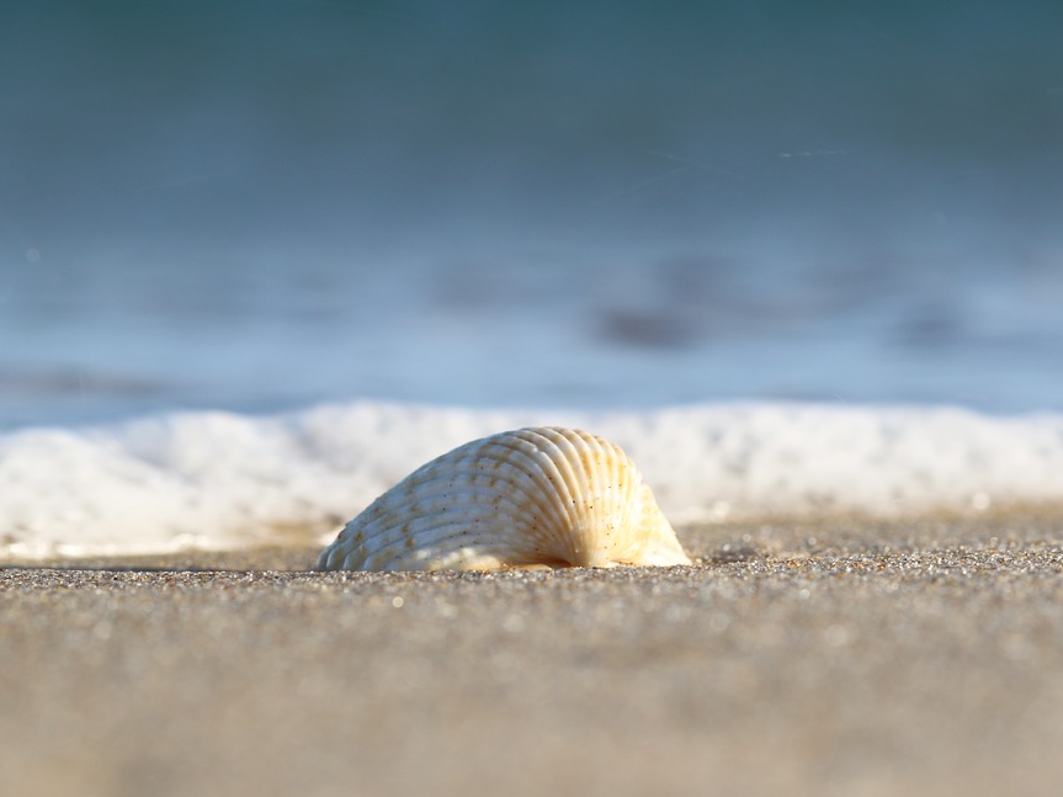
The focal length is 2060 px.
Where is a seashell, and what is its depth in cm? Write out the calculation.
Location: (513, 510)
Edge pixels: (339, 532), (654, 498)
Size in pixels = √((654 − 339)² + (532 − 498)²) = 317 px
Actual size ≈ 3.9 cm
Depth = focal length × actual size / size in pixels = 2060 × 3.9 / 317 = 25.3 cm
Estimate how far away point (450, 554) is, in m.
0.249
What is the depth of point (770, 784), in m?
0.162
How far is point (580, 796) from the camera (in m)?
0.160
